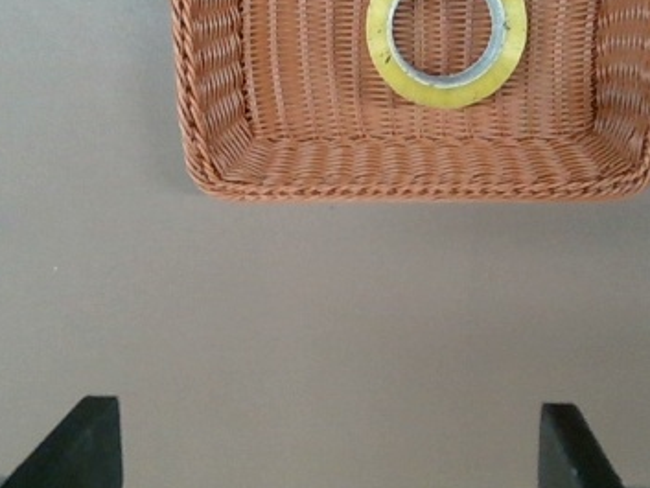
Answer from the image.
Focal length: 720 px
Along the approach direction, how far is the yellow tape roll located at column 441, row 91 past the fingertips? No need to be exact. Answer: Approximately 36cm.
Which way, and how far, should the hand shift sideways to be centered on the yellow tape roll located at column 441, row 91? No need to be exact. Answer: Right by 6cm.
